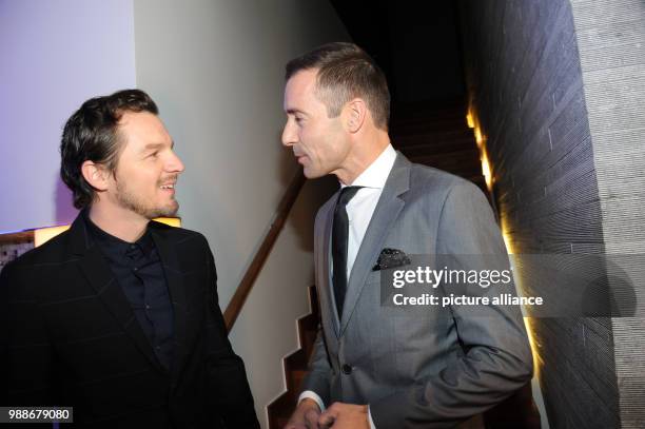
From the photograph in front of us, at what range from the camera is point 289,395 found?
3.07 metres

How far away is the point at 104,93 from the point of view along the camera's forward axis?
1.94 m

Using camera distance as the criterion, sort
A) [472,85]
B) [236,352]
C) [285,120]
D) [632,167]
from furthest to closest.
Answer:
1. [472,85]
2. [285,120]
3. [236,352]
4. [632,167]

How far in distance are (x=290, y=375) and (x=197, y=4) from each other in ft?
9.11

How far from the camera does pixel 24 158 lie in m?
2.08

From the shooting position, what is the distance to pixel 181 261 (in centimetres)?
167

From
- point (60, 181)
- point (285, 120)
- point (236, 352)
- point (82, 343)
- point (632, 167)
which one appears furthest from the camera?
point (285, 120)

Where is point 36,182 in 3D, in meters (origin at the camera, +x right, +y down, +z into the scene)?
(-1.49, -0.16, 2.06)

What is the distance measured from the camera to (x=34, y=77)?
2.09 meters

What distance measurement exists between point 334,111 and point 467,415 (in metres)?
1.00

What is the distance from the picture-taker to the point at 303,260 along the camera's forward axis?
3.90m

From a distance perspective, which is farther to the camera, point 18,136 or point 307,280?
point 307,280

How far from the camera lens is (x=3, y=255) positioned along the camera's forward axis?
77.5 inches

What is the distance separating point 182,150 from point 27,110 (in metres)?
0.80

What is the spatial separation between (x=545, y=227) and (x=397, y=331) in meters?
1.23

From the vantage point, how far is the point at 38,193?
2053mm

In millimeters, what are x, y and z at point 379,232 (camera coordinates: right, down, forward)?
(173, 54, 1192)

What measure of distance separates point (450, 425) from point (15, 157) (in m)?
2.40

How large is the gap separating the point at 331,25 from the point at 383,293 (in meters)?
6.08

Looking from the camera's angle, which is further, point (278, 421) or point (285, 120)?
point (285, 120)

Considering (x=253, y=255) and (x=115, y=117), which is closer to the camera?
(x=115, y=117)

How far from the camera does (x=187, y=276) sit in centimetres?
164

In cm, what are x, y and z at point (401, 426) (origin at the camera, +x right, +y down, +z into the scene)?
(20, 54, 100)
